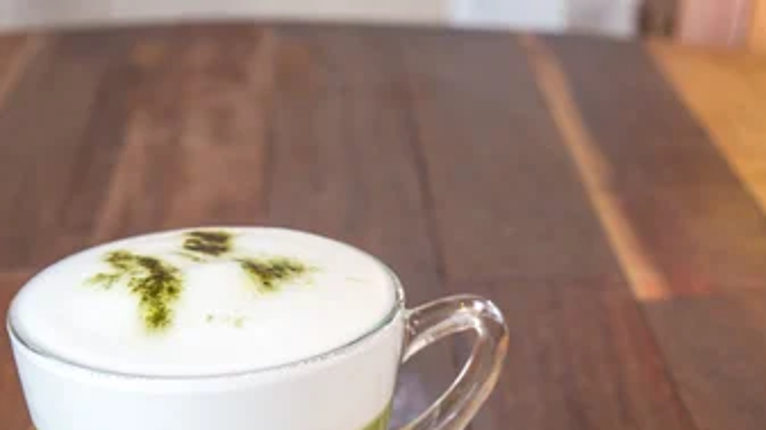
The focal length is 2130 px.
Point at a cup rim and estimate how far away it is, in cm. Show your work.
Pixel: (221, 376)
Opposite edges: (12, 340), (403, 303)
Size in the image = √((403 − 12)² + (340 − 303)²) = 393 px
Real size ≈ 8.4 cm
Depth = focal length × real size / size in the image = 2130 × 8.4 / 393 = 45.5 cm
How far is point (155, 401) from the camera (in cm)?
42.7
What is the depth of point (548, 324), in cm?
64.8
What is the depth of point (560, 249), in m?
0.706
